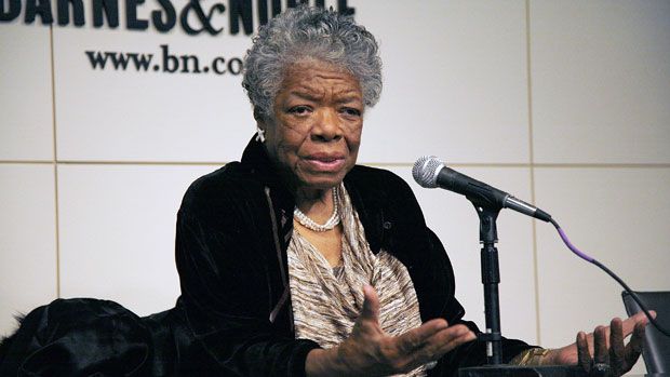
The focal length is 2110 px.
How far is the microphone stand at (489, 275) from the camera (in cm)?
428.9
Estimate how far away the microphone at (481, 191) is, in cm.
434.0
